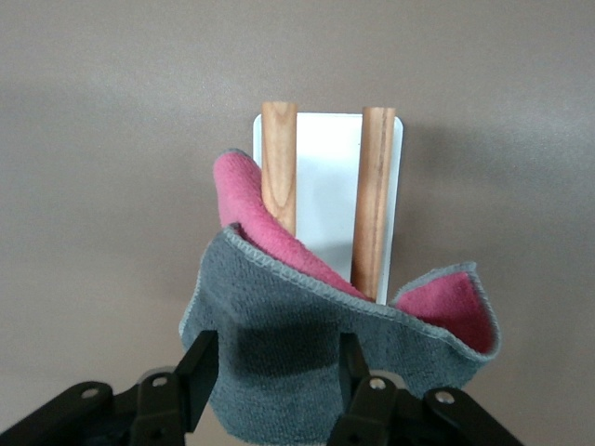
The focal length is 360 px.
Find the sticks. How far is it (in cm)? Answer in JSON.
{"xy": [279, 167], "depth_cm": 14.4}
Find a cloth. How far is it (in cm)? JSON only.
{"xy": [316, 366], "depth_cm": 15.7}
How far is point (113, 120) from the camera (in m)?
0.27
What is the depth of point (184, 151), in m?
0.28
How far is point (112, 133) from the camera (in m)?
0.28
